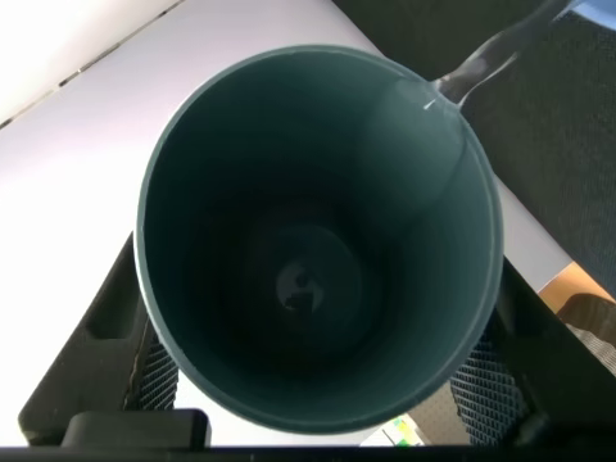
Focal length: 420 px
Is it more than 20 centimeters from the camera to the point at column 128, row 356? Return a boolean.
False
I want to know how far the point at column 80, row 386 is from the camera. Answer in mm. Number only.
69
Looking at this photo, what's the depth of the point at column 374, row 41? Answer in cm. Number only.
38.3
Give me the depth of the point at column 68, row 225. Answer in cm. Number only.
38.7
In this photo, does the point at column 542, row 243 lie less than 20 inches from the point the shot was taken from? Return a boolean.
True
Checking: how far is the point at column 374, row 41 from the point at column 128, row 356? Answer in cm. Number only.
37.6
